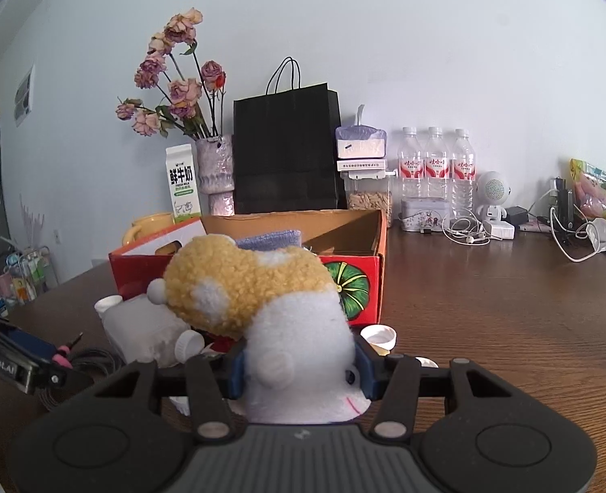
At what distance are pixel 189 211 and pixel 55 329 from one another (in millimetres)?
494

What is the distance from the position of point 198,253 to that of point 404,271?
1.023 feet

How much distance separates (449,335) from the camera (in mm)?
240

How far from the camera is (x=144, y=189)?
98.1cm

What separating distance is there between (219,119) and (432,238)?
0.606 meters

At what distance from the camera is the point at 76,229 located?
3.983 feet

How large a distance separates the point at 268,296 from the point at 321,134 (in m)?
0.556

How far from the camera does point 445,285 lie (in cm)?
33.8

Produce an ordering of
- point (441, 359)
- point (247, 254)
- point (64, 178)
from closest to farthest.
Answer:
point (247, 254)
point (441, 359)
point (64, 178)

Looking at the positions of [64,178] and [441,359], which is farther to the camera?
[64,178]

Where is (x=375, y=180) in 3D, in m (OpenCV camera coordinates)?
(0.151, -0.140, 0.613)

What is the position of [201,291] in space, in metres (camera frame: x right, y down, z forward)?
(-0.048, 0.021, 0.137)

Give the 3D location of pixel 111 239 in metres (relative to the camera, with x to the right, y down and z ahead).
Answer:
(-0.828, -0.046, 1.122)

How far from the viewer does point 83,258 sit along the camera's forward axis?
49.32 inches

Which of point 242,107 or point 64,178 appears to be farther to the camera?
point 64,178

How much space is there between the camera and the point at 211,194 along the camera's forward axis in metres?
0.760

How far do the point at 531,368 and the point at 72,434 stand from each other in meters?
0.274

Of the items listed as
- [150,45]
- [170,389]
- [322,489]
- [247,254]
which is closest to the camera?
[322,489]

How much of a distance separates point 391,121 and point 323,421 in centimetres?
70.9

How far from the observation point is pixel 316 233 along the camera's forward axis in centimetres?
48.5

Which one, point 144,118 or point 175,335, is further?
point 144,118

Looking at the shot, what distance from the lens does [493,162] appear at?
23.96 inches

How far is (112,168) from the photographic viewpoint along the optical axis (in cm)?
101.3
